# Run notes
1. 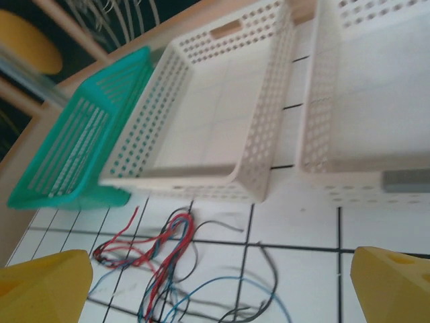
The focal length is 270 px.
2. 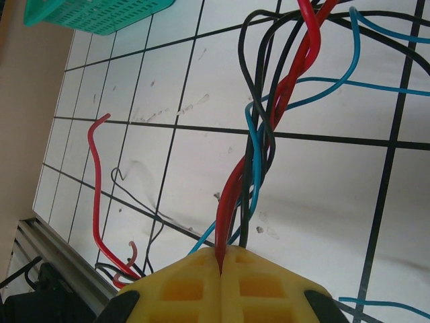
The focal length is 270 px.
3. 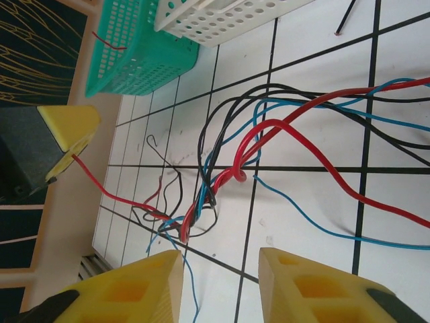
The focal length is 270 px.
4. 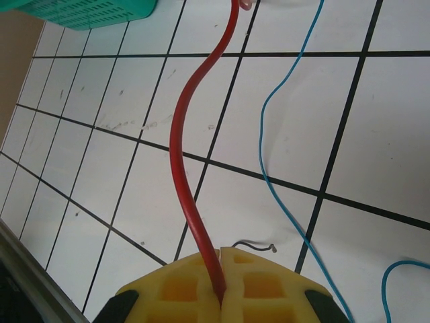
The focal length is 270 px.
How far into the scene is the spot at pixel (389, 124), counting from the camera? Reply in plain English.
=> Depth: 16.2 centimetres.
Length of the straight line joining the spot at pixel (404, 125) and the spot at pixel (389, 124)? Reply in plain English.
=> About 0.8 centimetres.
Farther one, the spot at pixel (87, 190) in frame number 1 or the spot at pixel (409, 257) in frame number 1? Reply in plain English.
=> The more distant is the spot at pixel (87, 190) in frame number 1.
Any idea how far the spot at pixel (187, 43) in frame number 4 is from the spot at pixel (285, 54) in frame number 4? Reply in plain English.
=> They're about 11.7 centimetres apart.
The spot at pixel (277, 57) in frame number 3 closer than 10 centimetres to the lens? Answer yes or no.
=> no
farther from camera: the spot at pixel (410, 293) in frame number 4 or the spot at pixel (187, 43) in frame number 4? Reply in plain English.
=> It's the spot at pixel (187, 43) in frame number 4.
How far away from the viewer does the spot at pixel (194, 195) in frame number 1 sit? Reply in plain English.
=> 35.5 centimetres, roughly.
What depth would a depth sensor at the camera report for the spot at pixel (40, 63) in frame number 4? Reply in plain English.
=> The camera is 50.1 centimetres from the spot at pixel (40, 63) in frame number 4.
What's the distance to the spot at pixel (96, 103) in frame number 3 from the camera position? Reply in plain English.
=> Depth: 71.1 centimetres.
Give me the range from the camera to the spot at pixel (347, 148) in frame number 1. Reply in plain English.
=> The spot at pixel (347, 148) in frame number 1 sits about 29.6 centimetres away.
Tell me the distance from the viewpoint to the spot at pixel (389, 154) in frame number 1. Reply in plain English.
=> Roughly 26.8 centimetres from the viewpoint.
